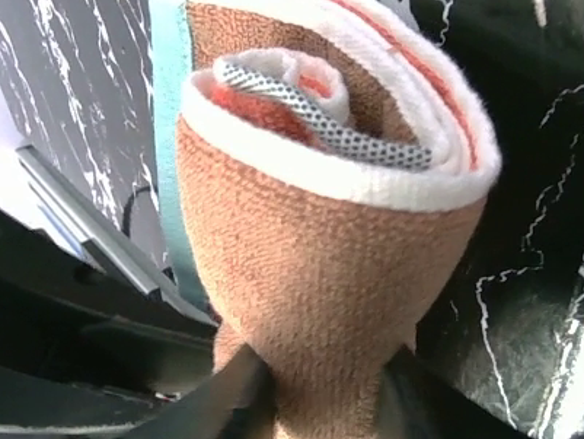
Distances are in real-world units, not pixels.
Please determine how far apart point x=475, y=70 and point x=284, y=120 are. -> 45mm.
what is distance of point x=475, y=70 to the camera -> 120mm.
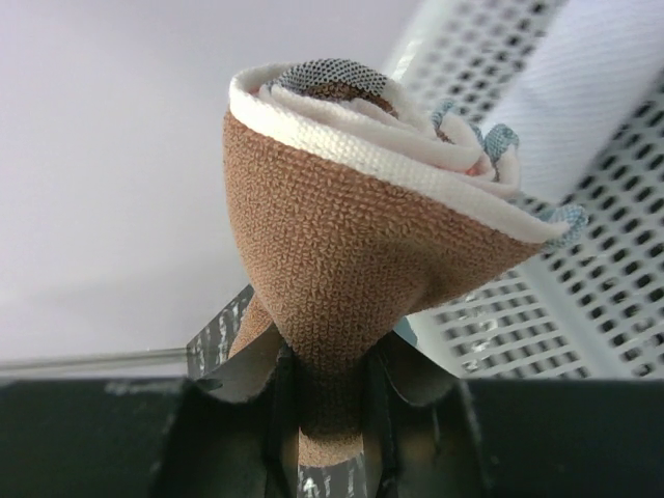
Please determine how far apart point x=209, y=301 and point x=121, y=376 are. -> 378mm.
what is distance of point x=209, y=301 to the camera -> 763mm.
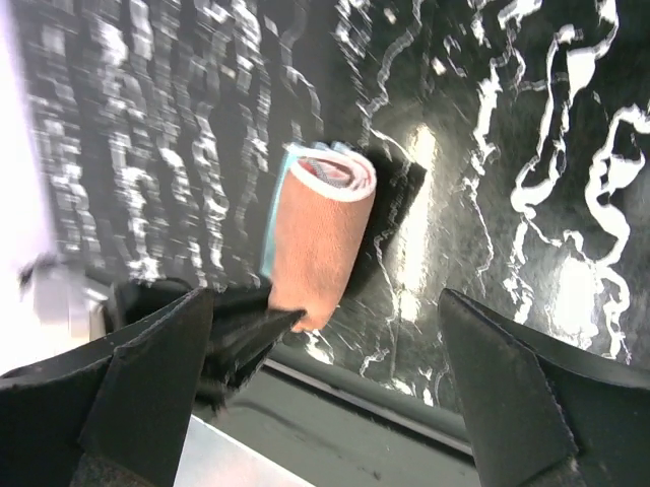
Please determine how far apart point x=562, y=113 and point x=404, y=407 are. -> 256mm.
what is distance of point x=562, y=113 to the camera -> 228mm.
